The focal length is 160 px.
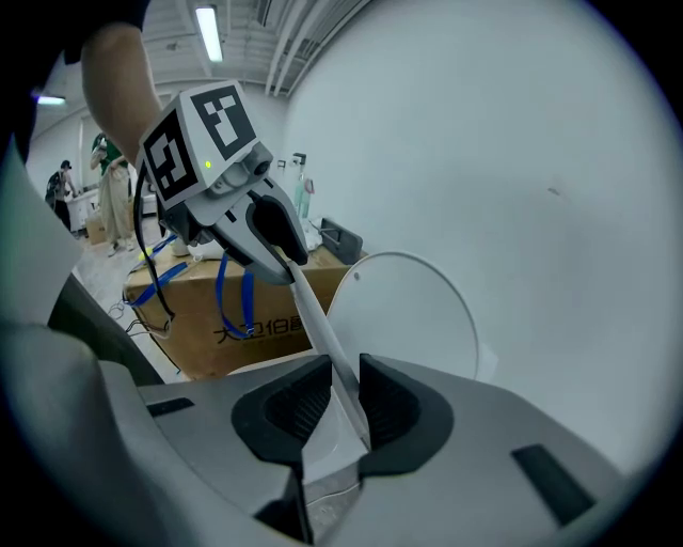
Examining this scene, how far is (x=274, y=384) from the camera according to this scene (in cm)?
6.0

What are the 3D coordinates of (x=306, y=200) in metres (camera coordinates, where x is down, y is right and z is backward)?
(-0.379, -0.188, -0.780)

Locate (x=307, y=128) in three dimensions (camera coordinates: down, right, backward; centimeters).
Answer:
(-146.1, -35.7, -128.6)

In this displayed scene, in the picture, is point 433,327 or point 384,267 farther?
point 384,267

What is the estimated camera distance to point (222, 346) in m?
0.47

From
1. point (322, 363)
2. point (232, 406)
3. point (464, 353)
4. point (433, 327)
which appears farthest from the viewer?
point (433, 327)

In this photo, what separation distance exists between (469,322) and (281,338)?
0.60 m

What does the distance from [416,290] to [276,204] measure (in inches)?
9.25

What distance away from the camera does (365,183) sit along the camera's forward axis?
668 mm

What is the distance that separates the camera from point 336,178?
877 mm

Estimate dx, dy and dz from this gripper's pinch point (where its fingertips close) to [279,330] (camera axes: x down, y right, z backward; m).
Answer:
(0.156, -0.231, -0.452)

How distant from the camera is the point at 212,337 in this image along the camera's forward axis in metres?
0.43

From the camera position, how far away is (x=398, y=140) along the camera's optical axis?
48.1 cm

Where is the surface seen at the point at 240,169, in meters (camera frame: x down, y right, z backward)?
(-0.096, -0.095, -0.119)

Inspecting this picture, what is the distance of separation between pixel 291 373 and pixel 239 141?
172 millimetres

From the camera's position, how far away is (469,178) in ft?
1.04

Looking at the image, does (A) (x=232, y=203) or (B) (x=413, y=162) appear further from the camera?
(B) (x=413, y=162)

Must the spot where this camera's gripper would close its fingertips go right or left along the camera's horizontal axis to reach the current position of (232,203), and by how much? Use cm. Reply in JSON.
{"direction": "left", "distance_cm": 9.3}

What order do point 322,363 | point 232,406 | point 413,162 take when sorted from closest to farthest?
1. point 232,406
2. point 322,363
3. point 413,162

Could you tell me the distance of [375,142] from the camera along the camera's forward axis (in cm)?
58.3

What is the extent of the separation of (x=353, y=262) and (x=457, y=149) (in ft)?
1.59

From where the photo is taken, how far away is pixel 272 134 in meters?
2.36

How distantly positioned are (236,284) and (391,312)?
1.287 ft

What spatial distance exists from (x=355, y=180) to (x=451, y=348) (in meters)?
0.78

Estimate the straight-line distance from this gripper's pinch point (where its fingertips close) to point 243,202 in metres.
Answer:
0.15

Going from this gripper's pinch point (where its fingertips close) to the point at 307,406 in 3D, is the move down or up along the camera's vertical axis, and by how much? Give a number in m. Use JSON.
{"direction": "down", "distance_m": 0.021}

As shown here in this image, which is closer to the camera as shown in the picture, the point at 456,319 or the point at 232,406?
the point at 232,406
